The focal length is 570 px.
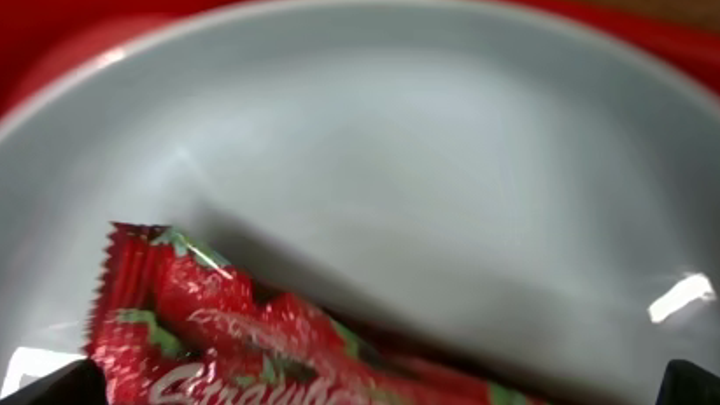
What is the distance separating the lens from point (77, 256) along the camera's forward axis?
0.118 metres

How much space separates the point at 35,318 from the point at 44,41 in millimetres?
56

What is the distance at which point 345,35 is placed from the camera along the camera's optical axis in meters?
0.102

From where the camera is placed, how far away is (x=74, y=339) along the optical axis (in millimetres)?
122

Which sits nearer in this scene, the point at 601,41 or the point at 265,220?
the point at 601,41

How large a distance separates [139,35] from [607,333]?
112 millimetres

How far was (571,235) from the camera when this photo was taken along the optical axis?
113mm

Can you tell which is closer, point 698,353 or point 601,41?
point 601,41

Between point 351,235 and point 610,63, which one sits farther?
point 351,235

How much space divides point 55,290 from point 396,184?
0.073 meters

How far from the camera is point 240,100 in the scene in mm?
109

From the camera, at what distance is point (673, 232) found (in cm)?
11.0

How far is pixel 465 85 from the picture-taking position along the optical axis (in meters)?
0.106

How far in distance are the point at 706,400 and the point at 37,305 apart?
123 mm

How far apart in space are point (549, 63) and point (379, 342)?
0.065 m

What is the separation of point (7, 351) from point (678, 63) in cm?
14.5

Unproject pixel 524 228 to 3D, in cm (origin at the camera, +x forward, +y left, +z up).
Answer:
(11.4, -3.3, -0.5)

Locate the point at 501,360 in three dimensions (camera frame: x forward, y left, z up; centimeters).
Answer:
(12.1, -3.0, -3.4)

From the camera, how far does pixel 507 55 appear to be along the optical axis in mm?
100

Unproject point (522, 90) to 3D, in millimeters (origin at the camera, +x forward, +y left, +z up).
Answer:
(105, -31, 21)

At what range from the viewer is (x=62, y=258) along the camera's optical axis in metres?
0.118
